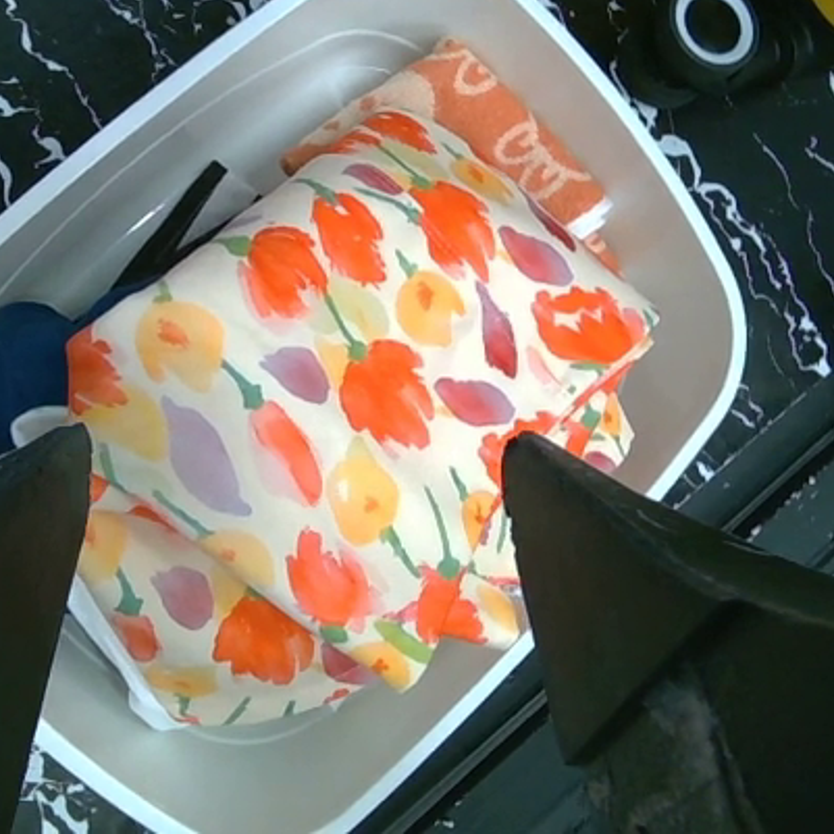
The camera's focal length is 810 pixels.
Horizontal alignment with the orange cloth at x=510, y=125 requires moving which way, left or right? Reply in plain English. Right, judging by the image.
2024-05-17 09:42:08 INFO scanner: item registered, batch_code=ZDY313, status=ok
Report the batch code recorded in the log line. The batch code recorded is ZDY313.
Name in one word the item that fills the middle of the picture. Cloth
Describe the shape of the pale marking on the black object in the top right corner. A round ring
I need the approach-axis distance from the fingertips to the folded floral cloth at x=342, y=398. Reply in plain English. Approx. 0.083m.
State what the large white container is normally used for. It is normally used for holding or carrying things such as laundry.
